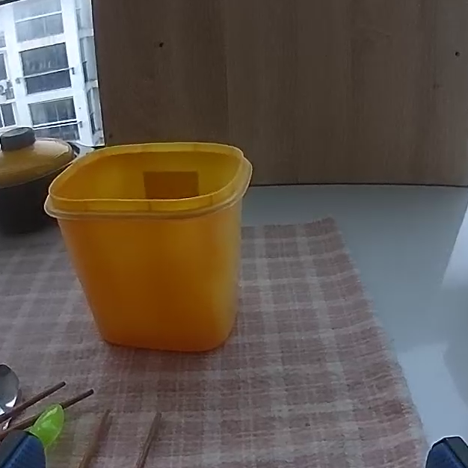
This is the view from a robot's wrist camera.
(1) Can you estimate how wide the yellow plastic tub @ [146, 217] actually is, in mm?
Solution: Best guess: 130mm.
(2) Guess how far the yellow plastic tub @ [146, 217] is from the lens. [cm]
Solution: The depth is 28.5cm.
